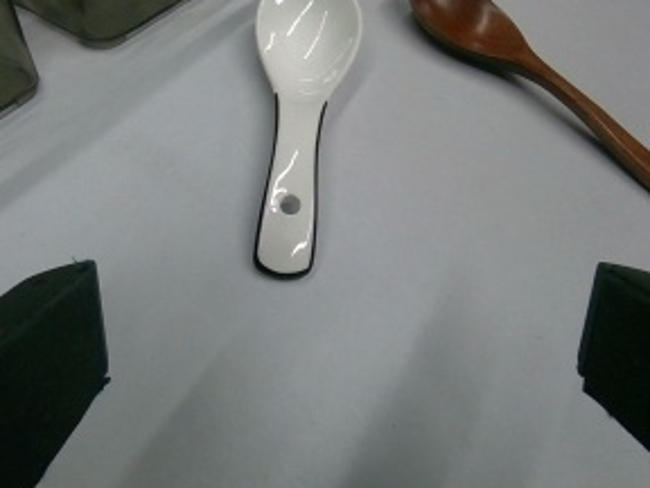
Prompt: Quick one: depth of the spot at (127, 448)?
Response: approx. 4.3 in

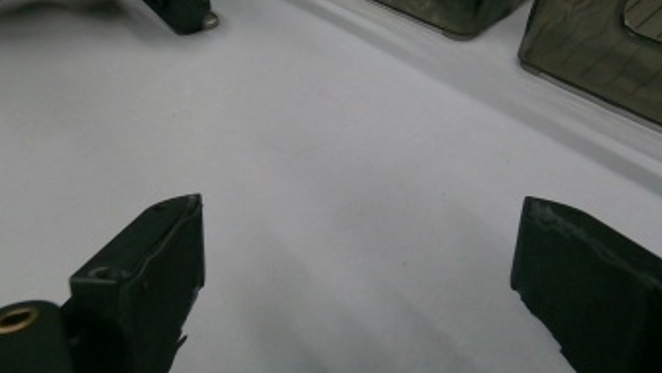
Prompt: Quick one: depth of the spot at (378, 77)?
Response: approx. 8.0 in

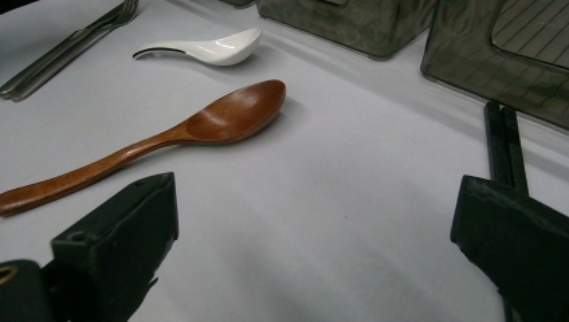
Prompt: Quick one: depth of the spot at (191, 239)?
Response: approx. 5.6 in

